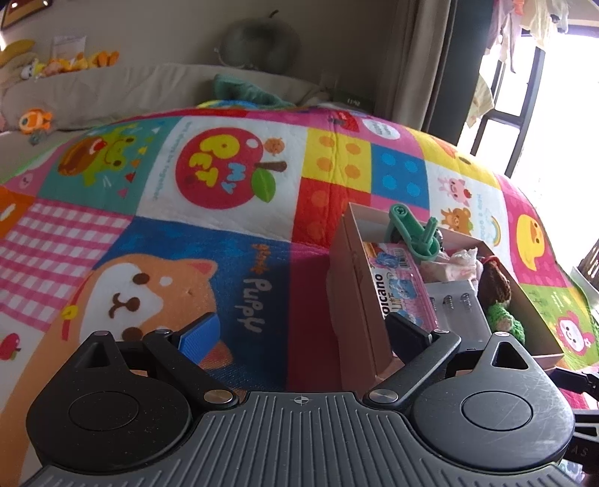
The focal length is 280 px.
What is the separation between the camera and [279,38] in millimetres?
905

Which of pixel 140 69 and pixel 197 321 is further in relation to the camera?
pixel 140 69

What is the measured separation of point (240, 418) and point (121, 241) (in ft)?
0.924

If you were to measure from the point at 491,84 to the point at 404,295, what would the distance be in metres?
3.438

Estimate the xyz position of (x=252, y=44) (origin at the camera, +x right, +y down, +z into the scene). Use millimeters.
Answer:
(-190, -813, 896)

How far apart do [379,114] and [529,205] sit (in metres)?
0.584

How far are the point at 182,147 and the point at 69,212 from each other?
0.184m

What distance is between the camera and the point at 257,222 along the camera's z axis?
333 millimetres

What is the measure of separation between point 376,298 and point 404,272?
0.165ft

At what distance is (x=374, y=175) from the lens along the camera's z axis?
1.260 ft

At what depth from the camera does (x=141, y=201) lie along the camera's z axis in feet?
1.016

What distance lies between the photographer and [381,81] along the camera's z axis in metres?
0.825

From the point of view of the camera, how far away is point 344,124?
423 mm

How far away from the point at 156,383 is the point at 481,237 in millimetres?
482

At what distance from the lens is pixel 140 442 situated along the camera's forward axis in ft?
0.131

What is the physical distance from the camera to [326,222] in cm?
35.1

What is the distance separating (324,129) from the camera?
399 mm

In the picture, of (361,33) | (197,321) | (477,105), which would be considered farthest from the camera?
(477,105)

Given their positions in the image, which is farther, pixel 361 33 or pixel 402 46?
pixel 361 33

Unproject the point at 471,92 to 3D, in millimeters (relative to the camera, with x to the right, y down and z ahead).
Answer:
(668, -608, 818)

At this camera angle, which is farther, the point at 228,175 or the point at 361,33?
the point at 361,33

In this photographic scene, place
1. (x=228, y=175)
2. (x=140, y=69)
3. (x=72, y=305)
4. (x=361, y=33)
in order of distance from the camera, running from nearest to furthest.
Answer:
(x=72, y=305) → (x=228, y=175) → (x=140, y=69) → (x=361, y=33)

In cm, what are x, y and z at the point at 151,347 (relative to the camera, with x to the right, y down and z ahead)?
(-5.0, 3.3, 8.0)
